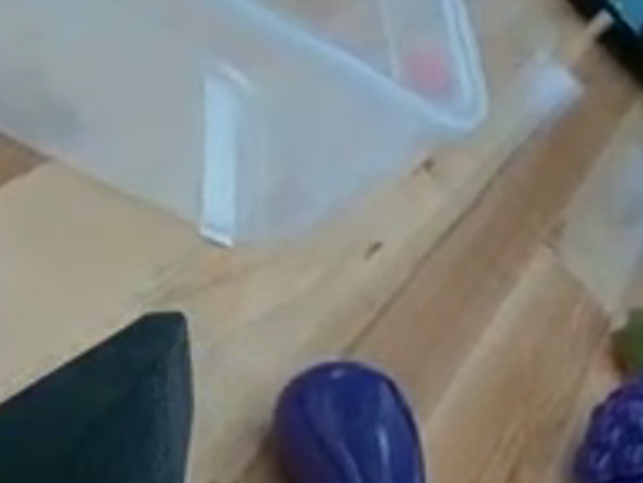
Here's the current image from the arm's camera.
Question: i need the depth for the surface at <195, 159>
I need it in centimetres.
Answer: I'd estimate 30.3 cm.

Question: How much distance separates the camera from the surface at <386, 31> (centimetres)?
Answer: The camera is 36.4 cm from the surface at <386, 31>.

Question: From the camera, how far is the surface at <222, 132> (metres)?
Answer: About 0.291 m.

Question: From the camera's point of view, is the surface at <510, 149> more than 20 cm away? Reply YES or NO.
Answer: YES

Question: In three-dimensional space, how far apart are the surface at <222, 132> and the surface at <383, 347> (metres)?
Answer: Straight line: 0.101 m.

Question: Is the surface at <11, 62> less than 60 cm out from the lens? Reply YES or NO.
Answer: YES

